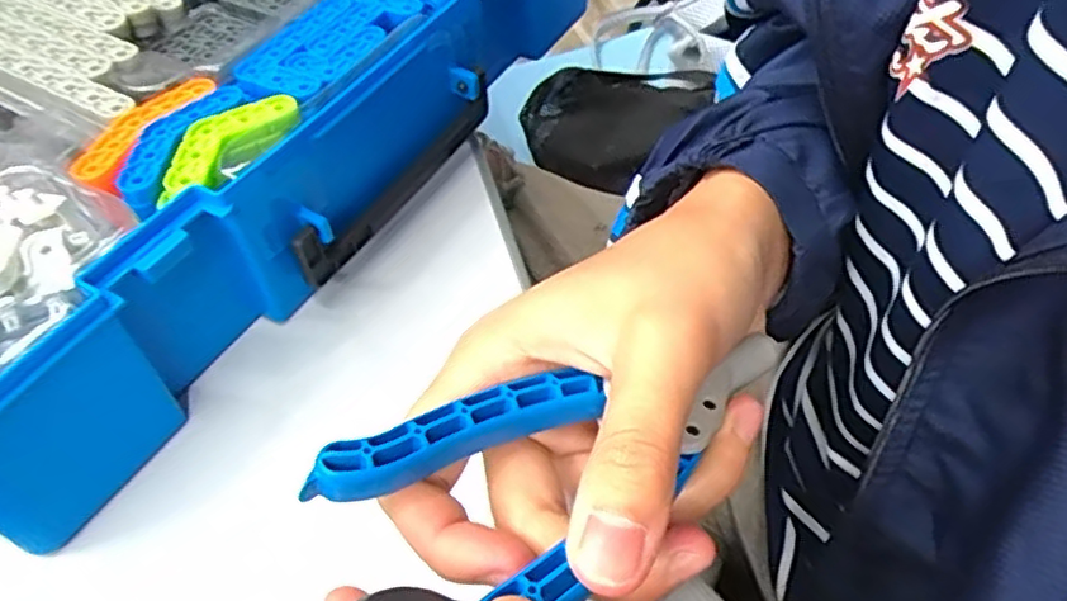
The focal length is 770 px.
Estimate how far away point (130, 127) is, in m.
0.265
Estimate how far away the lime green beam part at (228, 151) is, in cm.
26.3
